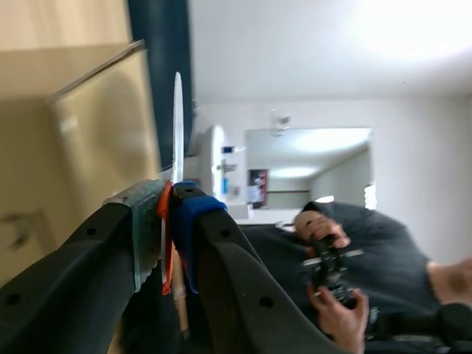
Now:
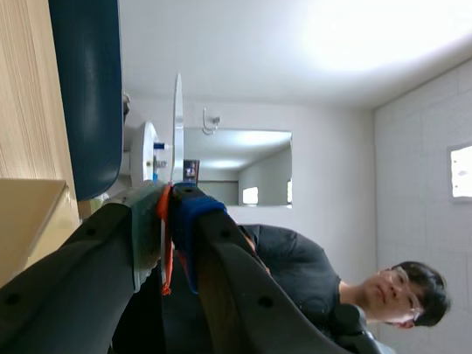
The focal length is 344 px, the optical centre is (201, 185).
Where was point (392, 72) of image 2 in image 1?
out of view
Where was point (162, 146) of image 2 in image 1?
[230, 149]
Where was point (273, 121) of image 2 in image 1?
[348, 118]
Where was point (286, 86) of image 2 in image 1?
[362, 78]
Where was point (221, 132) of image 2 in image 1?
[291, 133]
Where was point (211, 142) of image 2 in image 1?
[281, 147]
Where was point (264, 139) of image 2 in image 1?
[339, 137]
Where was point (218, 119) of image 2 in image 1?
[287, 119]
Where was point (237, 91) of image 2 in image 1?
[307, 88]
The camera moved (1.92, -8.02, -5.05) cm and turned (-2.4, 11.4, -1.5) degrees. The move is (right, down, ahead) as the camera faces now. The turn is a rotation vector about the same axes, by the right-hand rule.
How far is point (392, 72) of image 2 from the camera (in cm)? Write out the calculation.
In image 1: out of view, so can't triangulate
Depth ~ 217.7 cm
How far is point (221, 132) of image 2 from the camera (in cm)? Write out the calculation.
In image 1: (291, 133)
Lens distortion: small
With the camera's turn undone = (291, 133) rotated by (2.4, -11.4, 1.5) degrees = (222, 121)
Parallax in y = 121 - 132 = -11 px
Pixels from centre = 121 - 185 = -64 px
Depth = (focal length * move down - pixels from centre * move ahead) / parallax = (344 * (-8.02) - (-64) * (-5.05)) / (-11) = (-2758.88 - 323.2) / (-11) = -3082.08 / (-11) = 280.2 cm
